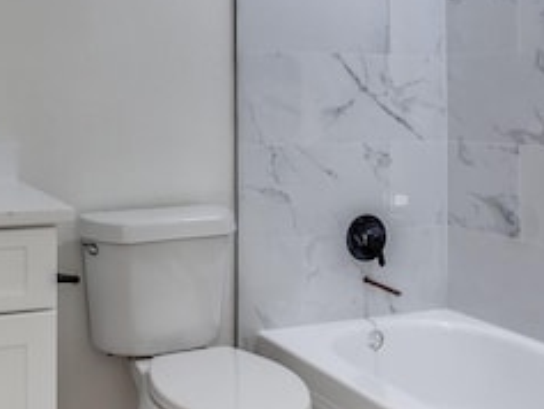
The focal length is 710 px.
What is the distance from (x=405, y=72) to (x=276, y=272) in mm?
839

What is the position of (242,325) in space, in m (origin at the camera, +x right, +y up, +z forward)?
(-0.11, -0.37, 2.37)

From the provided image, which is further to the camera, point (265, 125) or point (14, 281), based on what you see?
point (265, 125)

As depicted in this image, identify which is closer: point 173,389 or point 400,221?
point 173,389

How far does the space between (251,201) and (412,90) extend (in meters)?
0.74

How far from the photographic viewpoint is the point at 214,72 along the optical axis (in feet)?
7.31

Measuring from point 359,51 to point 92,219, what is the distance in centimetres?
111

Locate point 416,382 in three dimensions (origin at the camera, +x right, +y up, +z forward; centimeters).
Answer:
(43, -55, 254)

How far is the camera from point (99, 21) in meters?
2.01

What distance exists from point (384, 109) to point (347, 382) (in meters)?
0.97

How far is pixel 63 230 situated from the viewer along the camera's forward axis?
2027 mm

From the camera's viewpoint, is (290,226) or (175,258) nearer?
(175,258)

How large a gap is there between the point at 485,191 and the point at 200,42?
43.3 inches

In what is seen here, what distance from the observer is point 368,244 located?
2.56 metres

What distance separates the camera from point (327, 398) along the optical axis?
2.13 meters

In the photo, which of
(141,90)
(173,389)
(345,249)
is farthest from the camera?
(345,249)

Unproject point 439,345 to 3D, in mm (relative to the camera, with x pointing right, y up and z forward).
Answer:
(513, -437, 2575)

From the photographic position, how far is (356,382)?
2068mm

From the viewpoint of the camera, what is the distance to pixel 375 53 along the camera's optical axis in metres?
2.53

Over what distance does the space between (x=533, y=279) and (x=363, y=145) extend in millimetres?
640

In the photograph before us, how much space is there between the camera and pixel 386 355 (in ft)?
8.25

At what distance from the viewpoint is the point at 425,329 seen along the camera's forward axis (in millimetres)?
2579

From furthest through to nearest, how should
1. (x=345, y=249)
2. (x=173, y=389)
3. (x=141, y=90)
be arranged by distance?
(x=345, y=249) → (x=141, y=90) → (x=173, y=389)
